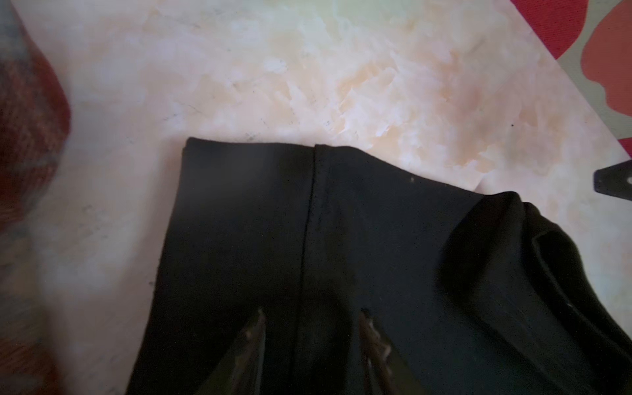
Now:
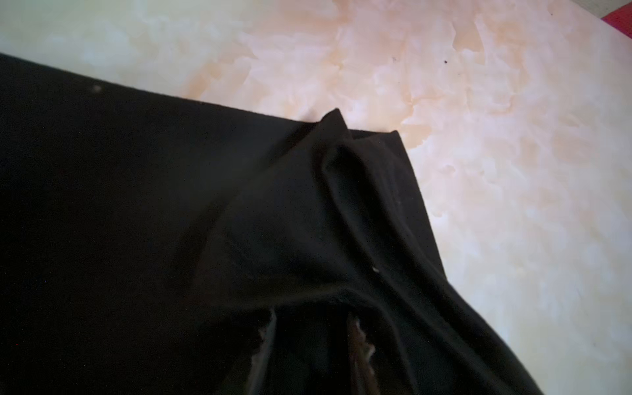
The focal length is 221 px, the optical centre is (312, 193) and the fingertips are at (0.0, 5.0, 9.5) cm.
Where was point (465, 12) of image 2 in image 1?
[530, 96]
